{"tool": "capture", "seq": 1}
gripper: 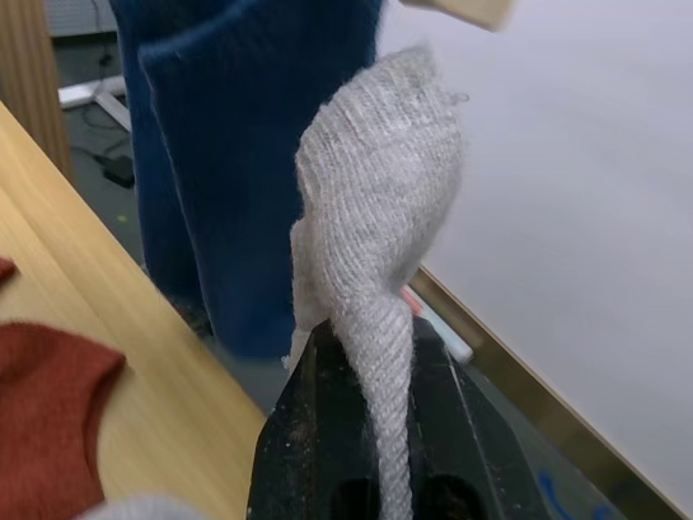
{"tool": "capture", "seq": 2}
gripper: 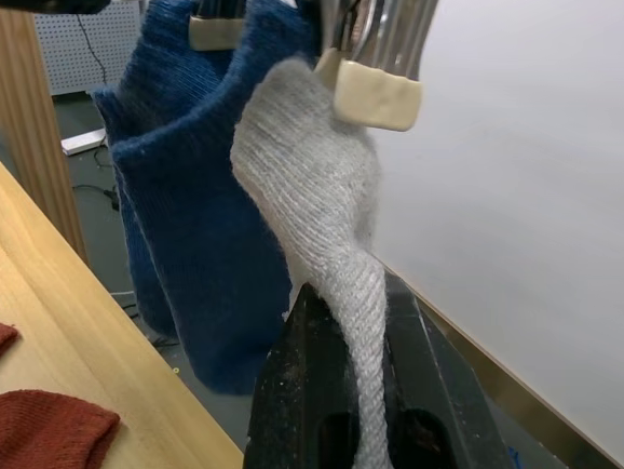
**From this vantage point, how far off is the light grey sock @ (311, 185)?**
0.08 meters

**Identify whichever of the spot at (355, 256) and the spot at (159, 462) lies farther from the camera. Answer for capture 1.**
the spot at (159, 462)

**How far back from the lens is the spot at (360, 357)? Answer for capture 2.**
0.07 meters

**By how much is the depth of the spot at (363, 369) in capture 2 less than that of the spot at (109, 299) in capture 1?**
0.19 meters

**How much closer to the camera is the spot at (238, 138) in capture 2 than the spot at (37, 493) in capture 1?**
0.10 meters

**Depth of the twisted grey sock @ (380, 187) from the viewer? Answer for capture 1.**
0.07 meters

